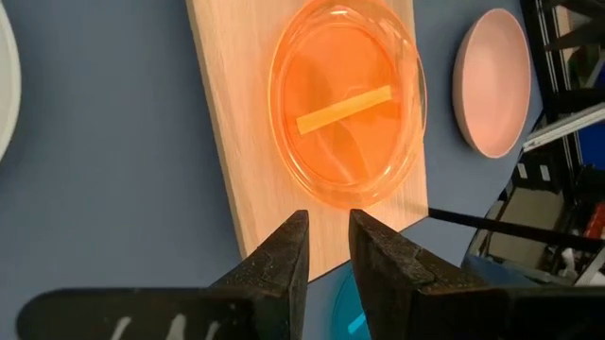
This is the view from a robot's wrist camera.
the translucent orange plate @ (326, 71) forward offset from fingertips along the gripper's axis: 0.137 m
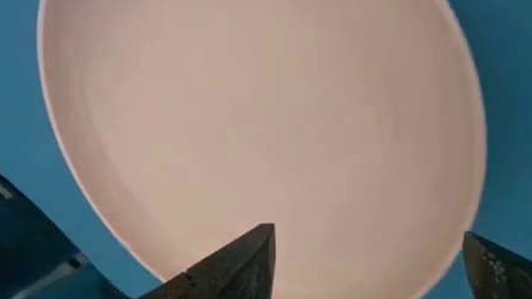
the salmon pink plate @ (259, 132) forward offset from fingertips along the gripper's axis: 0.084 m
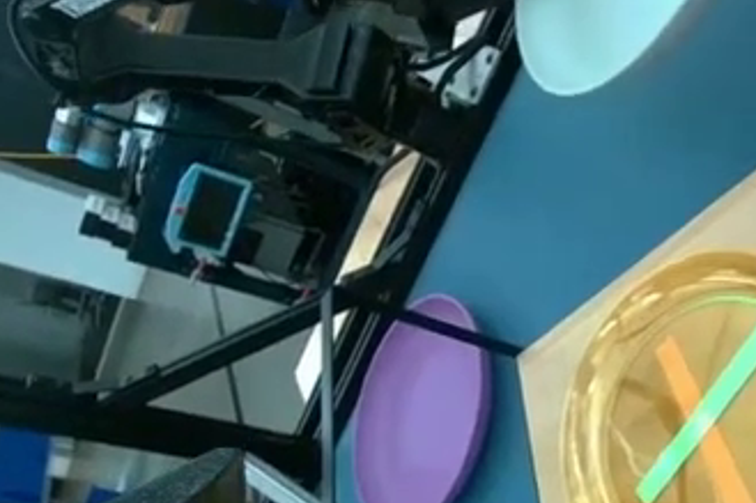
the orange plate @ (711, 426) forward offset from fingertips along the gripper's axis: 0.206 m
